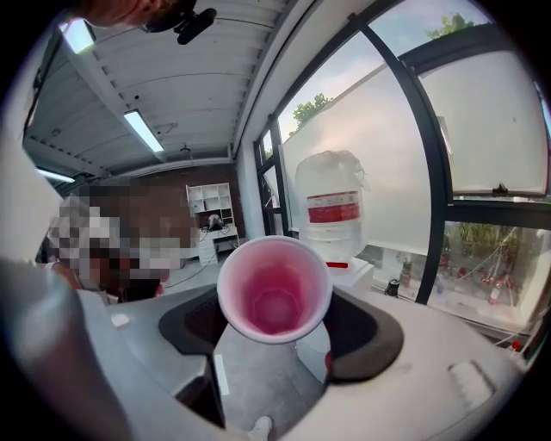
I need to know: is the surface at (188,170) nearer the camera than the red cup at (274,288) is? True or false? False.
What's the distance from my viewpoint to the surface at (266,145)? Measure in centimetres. The camera is 234.7 cm from the surface at (266,145).
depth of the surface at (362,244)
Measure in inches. Close to 18.0 in.
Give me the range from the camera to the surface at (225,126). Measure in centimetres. That's 222.3 cm.
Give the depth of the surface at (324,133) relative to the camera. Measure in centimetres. About 104.1 cm from the camera.
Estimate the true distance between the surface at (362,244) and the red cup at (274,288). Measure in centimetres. It's about 49.9 cm.
